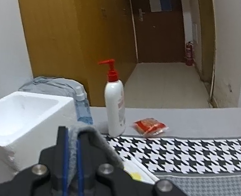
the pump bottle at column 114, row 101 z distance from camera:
18.3 inches.
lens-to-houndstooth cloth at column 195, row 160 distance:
15.4 inches.
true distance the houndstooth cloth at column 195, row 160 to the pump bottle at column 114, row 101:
9.5 inches.
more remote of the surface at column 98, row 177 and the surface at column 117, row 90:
The surface at column 117, row 90.
